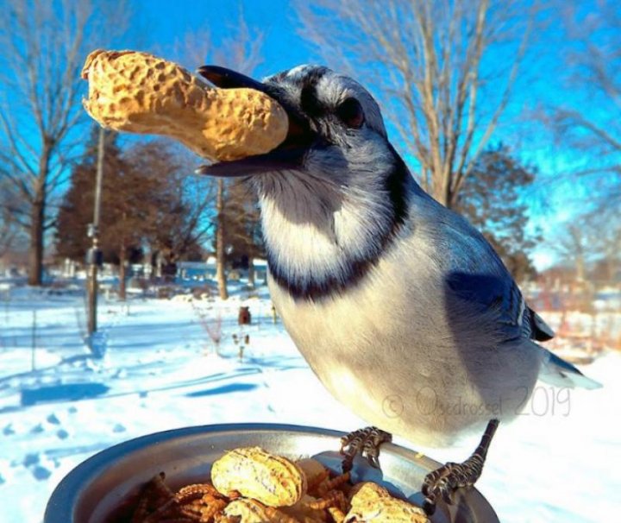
the peanut at (180, 106) width estimate: 1.4 centimetres
dist the bird at (387, 279) to the peanut at (180, 106): 7.2 centimetres
the peanut at (180, 106) measured length: 4.4 centimetres
